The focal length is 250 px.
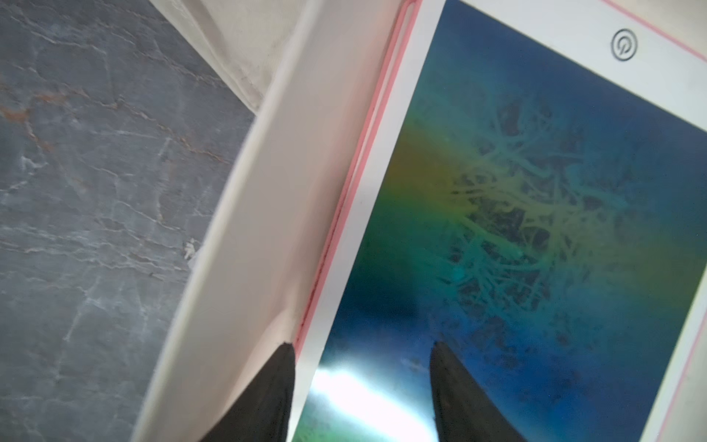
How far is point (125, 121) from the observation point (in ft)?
0.357

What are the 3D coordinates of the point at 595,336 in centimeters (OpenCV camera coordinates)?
(11.4, 5.3, 11.8)

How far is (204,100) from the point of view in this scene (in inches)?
4.34

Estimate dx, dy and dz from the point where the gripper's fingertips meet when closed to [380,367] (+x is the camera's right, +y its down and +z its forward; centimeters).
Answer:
(1.1, 1.2, 1.5)

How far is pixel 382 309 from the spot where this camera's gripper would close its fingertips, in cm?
2.2

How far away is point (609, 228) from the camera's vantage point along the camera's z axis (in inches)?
4.51

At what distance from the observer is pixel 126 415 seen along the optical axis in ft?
0.383

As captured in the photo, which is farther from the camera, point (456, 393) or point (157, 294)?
point (157, 294)

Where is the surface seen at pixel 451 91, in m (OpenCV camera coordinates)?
(0.040, -0.050, 0.105)

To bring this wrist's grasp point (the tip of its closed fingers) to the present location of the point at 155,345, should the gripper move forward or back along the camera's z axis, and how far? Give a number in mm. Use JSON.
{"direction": "forward", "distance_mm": 20}

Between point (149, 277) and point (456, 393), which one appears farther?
point (149, 277)

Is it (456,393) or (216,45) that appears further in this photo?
(216,45)

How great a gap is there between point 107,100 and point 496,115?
6.66 inches

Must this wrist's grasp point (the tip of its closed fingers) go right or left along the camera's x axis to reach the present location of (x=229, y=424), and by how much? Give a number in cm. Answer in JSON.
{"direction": "left", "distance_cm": 3.1}

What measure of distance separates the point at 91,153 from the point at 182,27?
6.5 cm

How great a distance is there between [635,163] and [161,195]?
21.6cm

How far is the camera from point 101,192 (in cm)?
11.0

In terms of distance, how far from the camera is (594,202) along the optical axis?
0.371ft

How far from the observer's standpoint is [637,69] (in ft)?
0.367

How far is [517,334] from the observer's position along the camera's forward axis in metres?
0.114

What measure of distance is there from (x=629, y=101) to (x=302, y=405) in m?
0.194

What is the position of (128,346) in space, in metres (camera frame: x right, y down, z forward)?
(-0.106, 0.056, 0.115)

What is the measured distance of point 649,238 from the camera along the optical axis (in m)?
0.117

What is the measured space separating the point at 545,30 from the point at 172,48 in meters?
0.163

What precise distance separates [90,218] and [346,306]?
12.0cm
